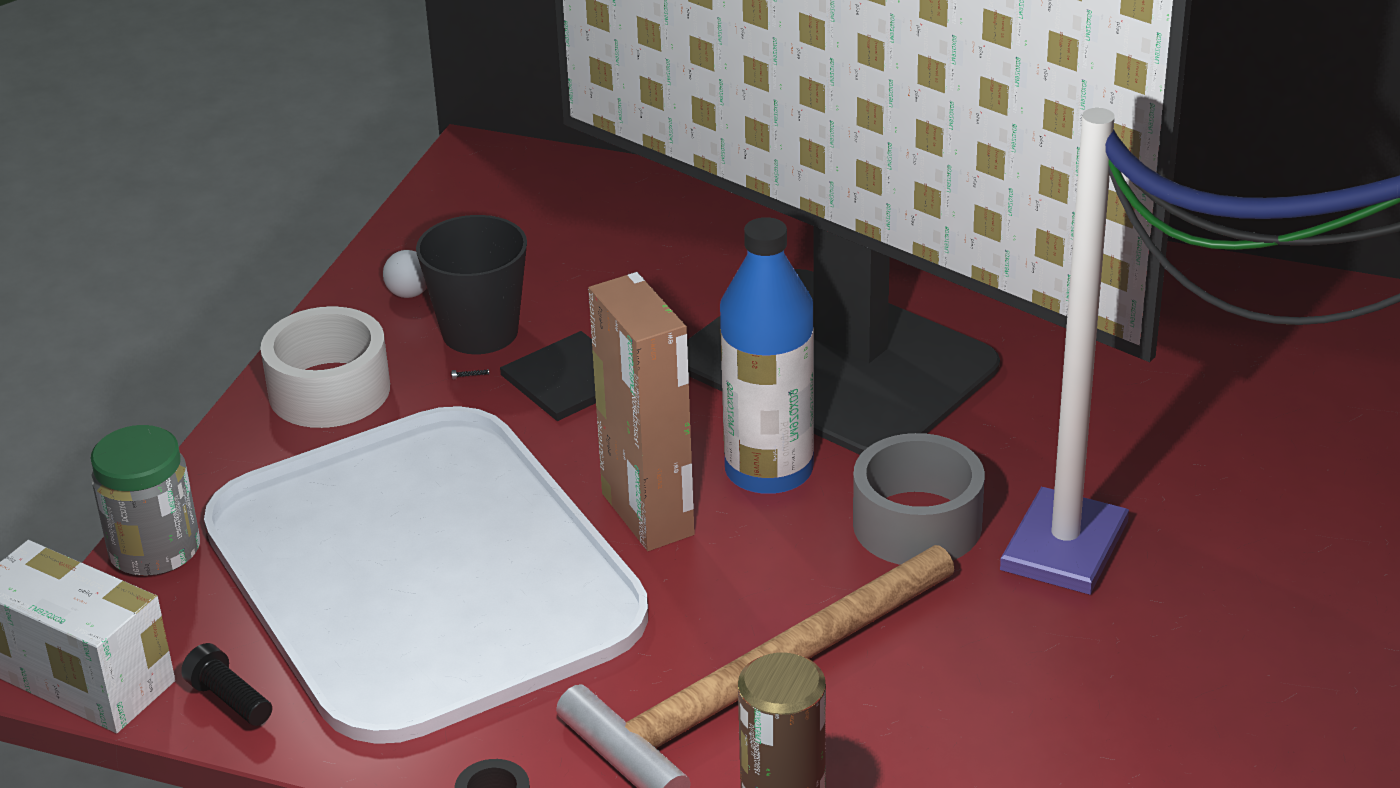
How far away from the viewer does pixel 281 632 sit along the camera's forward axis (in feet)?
5.66

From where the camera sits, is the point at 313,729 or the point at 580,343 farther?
the point at 580,343

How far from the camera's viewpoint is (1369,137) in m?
1.99

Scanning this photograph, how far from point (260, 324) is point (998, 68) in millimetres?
1800

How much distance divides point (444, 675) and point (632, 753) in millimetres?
167

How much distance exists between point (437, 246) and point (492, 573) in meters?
0.34

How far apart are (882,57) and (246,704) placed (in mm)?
635

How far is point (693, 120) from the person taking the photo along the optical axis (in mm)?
1940

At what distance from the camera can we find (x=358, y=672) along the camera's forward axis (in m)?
1.70

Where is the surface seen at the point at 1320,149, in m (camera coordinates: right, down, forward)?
(0.502, -0.198, 2.009)

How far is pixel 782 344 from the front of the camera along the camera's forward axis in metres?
1.77

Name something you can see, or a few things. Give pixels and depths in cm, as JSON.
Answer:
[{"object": "jar", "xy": [144, 500], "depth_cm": 174.7}, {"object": "bottle", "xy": [767, 366], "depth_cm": 178.0}]

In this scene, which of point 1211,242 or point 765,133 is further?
point 765,133

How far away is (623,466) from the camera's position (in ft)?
5.88

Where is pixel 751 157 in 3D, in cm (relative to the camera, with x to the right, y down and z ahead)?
(4.0, -18.3, 191.8)

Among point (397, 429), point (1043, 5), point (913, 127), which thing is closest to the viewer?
point (1043, 5)

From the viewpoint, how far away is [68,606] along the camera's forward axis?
165.0 cm

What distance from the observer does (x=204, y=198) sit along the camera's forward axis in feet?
11.75
